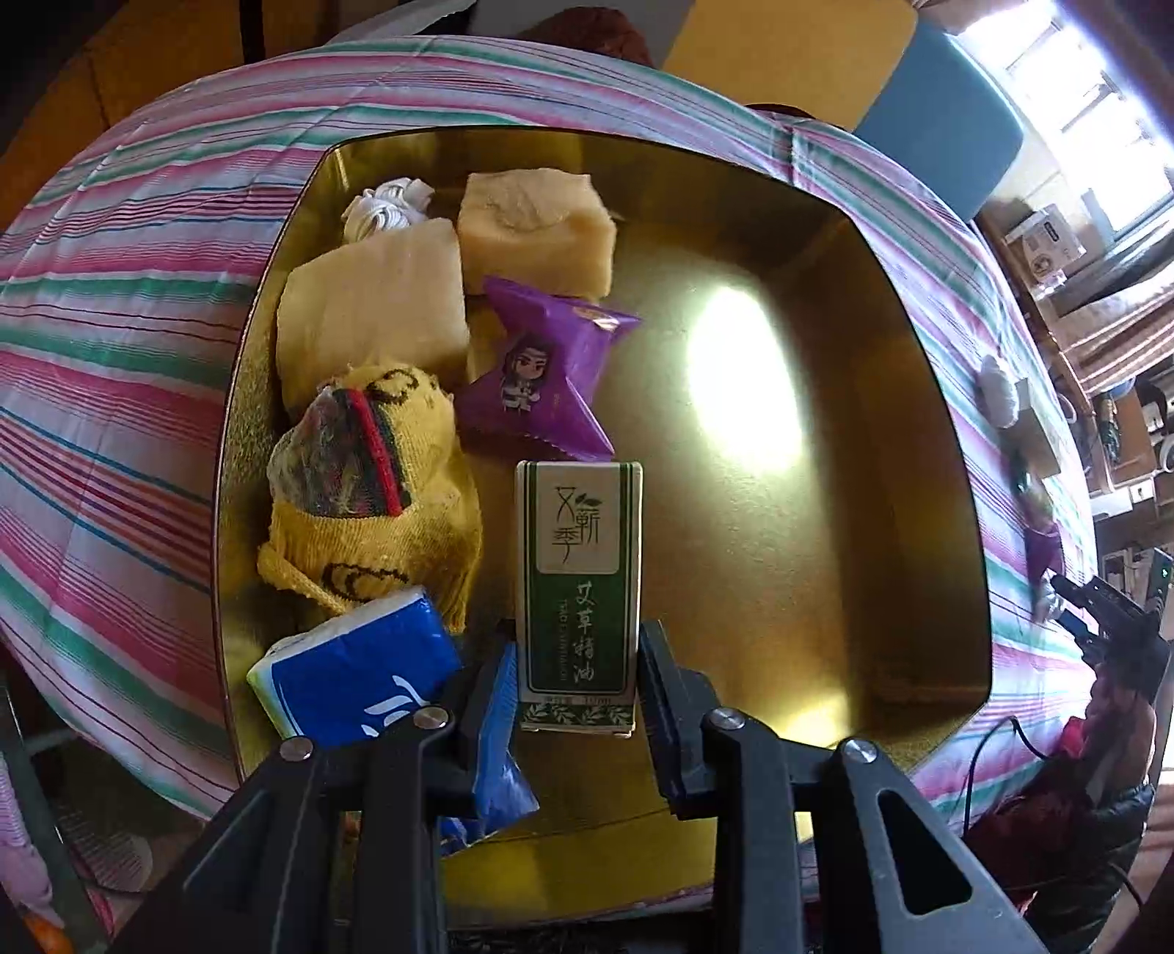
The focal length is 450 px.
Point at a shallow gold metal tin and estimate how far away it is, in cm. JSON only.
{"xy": [813, 551], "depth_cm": 18.4}
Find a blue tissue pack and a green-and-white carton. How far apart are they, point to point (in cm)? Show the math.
Blue tissue pack: at (336, 684), depth ≈ 9.8 cm
Green-and-white carton: at (577, 511), depth ≈ 11.0 cm
Offset in the image plane ≈ 7.6 cm
Depth offset = 11.0 - 9.8 = 1.2 cm
Distance = √(offset in the image plane² + depth offset²) = √(7.6² + 1.2²) = 7.7 cm
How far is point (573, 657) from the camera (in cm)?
11.0
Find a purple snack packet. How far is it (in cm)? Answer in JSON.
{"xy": [540, 392], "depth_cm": 13.0}
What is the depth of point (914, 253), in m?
0.306
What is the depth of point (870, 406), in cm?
20.1
